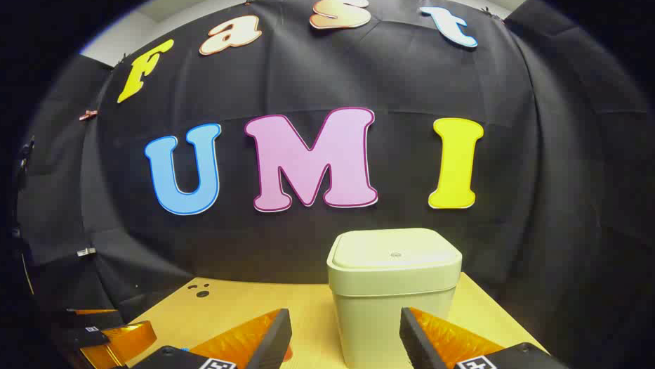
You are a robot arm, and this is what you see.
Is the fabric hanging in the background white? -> No, the fabric in the background is black.
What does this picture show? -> A gripper's view of a pale lidded bin on a light wooden table, in front of a black backdrop decorated with colourful letters.
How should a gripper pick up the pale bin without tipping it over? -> Grip both sides evenly, keeping it upright.
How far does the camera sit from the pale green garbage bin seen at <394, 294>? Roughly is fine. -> Approximately 25 cm.
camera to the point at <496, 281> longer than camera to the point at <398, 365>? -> Yes.
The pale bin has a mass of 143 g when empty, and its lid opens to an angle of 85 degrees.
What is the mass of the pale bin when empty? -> The empty bin has a mass of 143 g.
